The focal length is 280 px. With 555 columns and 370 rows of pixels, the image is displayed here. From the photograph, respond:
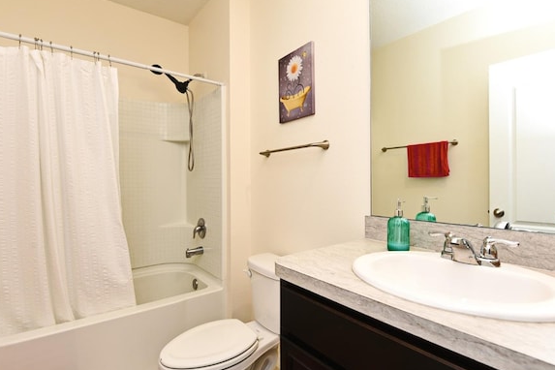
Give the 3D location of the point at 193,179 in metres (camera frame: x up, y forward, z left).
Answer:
(0.04, 2.32, 0.70)

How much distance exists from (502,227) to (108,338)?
5.73ft

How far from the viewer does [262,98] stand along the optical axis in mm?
1819

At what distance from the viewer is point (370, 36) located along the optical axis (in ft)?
3.88

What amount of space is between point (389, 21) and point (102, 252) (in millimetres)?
1767

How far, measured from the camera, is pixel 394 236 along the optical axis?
99 centimetres

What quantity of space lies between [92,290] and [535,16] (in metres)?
2.11

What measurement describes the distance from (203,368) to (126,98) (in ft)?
6.63

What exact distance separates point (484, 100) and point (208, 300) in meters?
1.72

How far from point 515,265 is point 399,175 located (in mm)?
467

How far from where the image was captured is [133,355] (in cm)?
147

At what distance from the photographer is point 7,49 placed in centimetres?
131

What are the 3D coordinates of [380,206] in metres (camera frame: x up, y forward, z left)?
(-0.09, 1.17, -0.43)

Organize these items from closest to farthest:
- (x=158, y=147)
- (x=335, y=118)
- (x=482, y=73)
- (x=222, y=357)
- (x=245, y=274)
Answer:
(x=482, y=73) < (x=222, y=357) < (x=335, y=118) < (x=245, y=274) < (x=158, y=147)

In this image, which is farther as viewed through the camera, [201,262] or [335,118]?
[201,262]

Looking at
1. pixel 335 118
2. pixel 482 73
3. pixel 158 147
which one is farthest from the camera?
pixel 158 147

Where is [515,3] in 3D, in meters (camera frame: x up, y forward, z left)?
(0.55, 0.83, -0.72)

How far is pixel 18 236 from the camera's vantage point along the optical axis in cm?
131

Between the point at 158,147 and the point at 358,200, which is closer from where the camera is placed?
the point at 358,200

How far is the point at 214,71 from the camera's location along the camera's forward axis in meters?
2.09

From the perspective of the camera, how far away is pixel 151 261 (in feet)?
7.31

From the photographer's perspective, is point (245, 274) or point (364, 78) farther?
point (245, 274)

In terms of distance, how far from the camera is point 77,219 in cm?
143
